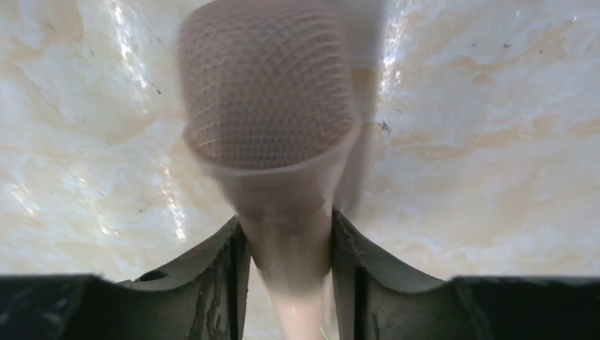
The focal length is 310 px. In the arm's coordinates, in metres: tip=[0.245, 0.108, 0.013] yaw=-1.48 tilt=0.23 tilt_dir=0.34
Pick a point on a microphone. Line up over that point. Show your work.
Microphone: at (272, 131)
Spot straight below the gripper: (292, 214)
Gap right in the image ≈ -0.005 m
Gap up in the image ≈ 0.056 m
Image right, in the arm's axes = (cos(yaw), sin(yaw)) = (cos(-1.48), sin(-1.48)) = (0.091, -0.996)
Image up, in the arm's axes = (-sin(yaw), cos(yaw)) = (0.996, 0.091)
Move = gap right × image right + gap up × image up = -0.005 × (0.091, -0.996) + 0.056 × (0.996, 0.091) = (0.055, 0.010) m
Goal = tip + move = (0.245, 0.108) + (0.055, 0.010) = (0.300, 0.118) m
Distance to move = √(0.055² + 0.010²) = 0.056 m
Lined up to begin with (within 0.02 m)? 0.056 ≥ 0.02, so no
